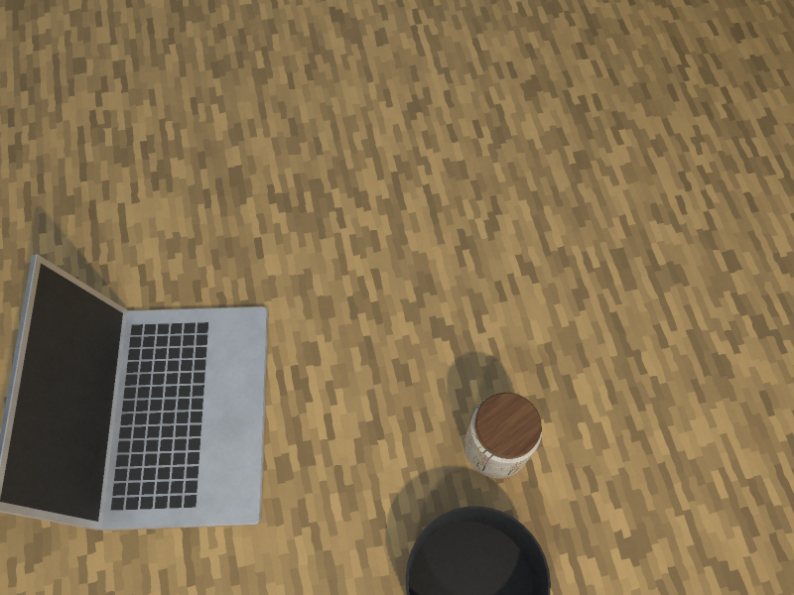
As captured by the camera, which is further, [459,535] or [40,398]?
[459,535]

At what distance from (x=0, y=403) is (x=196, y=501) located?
323mm

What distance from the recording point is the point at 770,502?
3.396 ft

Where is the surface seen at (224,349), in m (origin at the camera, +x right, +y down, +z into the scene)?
(-0.247, 0.075, 1.106)

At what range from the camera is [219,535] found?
101.2 cm

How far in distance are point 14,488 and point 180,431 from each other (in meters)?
0.232

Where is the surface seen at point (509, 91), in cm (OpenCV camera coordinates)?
(19.2, -35.1, 131.4)

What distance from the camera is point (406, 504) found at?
1030mm

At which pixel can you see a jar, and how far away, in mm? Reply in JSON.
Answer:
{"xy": [502, 434], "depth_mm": 947}

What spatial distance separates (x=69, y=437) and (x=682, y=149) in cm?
102.1

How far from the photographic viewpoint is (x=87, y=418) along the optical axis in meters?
1.008

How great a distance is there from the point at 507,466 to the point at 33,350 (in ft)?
1.964

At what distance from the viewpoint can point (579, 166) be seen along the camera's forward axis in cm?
125.3

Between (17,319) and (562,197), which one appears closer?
(17,319)

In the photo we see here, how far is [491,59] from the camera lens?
1.342 meters

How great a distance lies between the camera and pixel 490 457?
0.954 metres

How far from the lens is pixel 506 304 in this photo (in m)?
1.151
